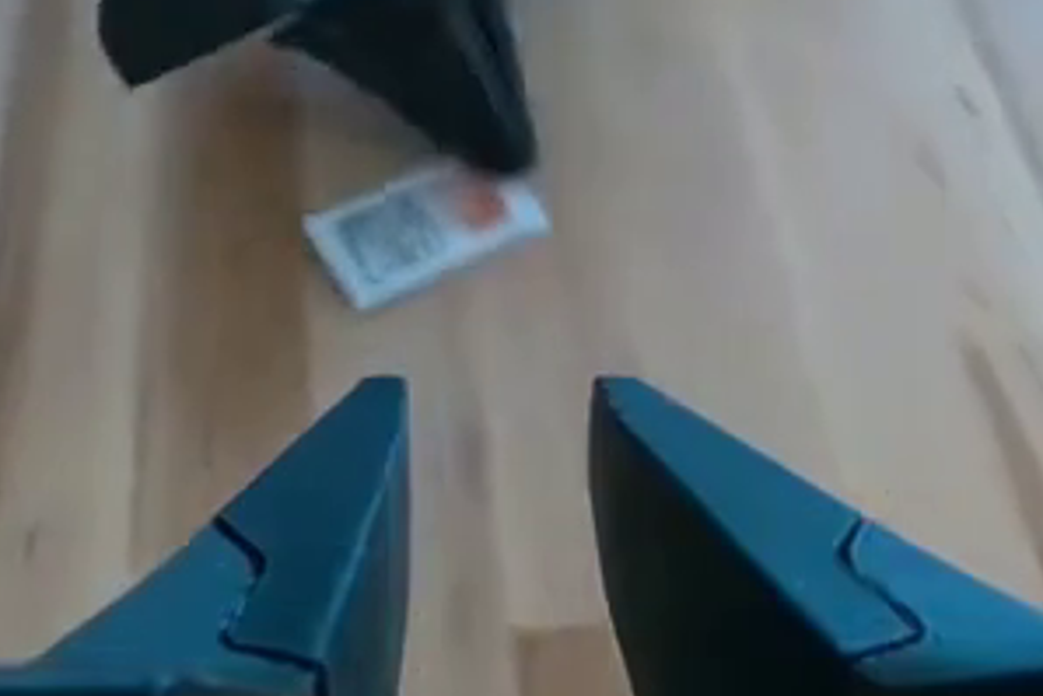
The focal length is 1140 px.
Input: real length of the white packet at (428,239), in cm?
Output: 6.4 cm.
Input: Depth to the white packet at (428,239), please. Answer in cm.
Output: 31.9 cm.
